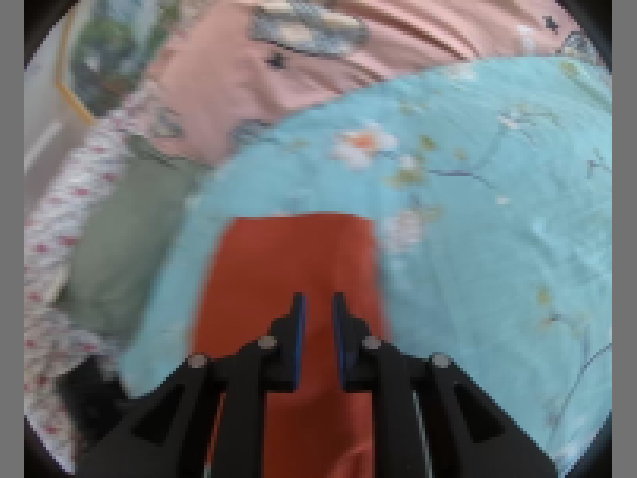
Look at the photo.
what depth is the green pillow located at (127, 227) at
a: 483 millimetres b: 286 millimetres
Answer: a
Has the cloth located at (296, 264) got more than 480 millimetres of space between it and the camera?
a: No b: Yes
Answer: a
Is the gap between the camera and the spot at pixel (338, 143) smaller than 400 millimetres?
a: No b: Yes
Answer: b
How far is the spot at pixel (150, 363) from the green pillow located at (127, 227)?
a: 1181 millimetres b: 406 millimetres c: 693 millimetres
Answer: b
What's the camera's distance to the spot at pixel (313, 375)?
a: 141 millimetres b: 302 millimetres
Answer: a
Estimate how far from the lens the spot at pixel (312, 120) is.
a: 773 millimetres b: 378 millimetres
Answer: b
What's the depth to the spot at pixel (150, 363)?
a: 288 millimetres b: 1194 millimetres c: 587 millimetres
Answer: a
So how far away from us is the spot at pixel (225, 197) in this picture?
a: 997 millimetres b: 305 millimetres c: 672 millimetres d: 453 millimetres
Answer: d
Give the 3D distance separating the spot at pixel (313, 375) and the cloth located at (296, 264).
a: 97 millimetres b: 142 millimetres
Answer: a
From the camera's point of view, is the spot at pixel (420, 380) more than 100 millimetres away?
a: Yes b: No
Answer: b
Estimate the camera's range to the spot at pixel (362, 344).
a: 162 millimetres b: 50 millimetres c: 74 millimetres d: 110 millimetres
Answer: c
